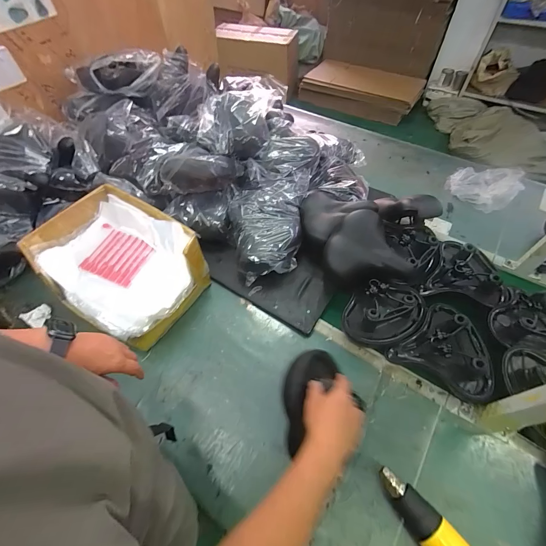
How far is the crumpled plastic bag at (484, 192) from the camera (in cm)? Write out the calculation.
Opposite edges: (444, 186), (524, 188)
Actual span ≈ 32.5 cm
Span in pixels = √((524 − 444)² + (188 − 186)²) = 80 px
Focal length ≈ 290 px
Depth = focal length × actual span ÷ span in pixels = 290 × 32.5 ÷ 80 = 117.8 cm
